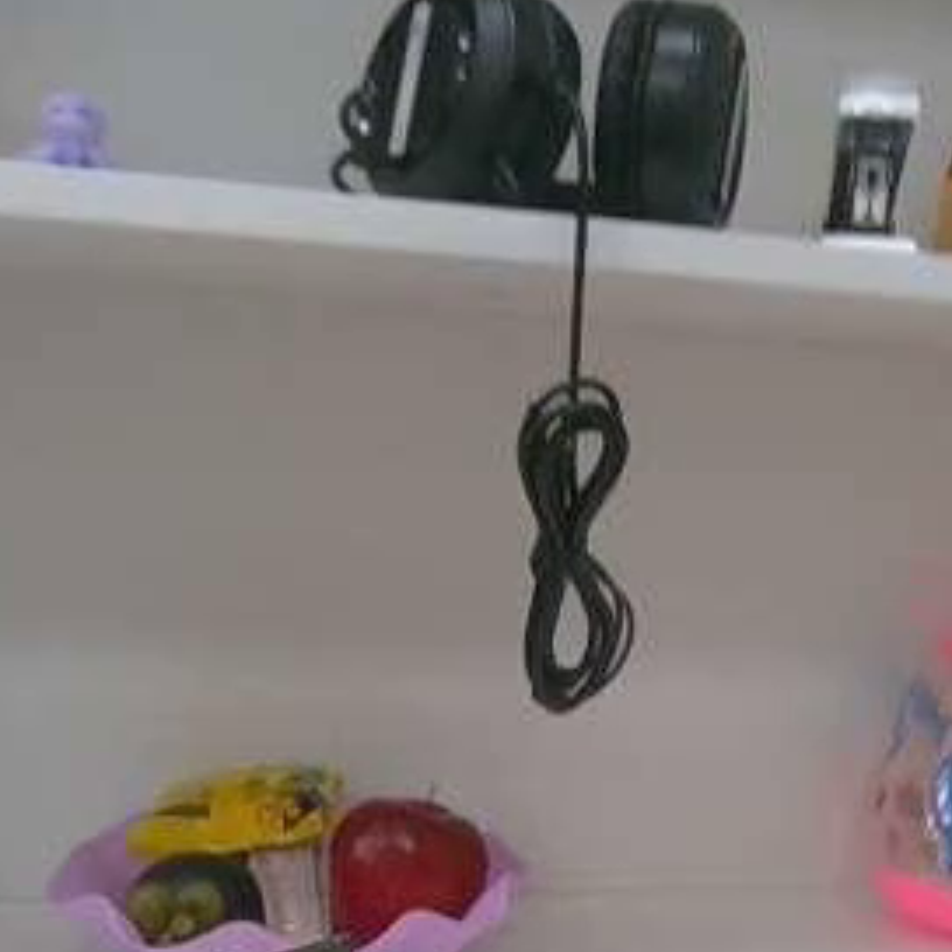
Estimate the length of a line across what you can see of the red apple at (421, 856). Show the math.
True size ≈ 7.3 cm
Opposite edges: (329, 883), (480, 840)
Size in the image = √((480 - 329)² + (883 - 840)²) = 157 px
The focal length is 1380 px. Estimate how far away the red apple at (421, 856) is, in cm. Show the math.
Distance from the camera = focal length · true size / size in the image = 1380 · 7.3 / 157 = 64.2 cm
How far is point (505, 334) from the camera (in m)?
0.741
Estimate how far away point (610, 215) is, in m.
0.547
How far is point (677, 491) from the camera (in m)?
0.778
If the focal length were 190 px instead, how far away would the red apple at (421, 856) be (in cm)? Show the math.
Distance from the camera = focal length · true size / size in the image = 190 · 7.3 / 157 = 8.8 cm
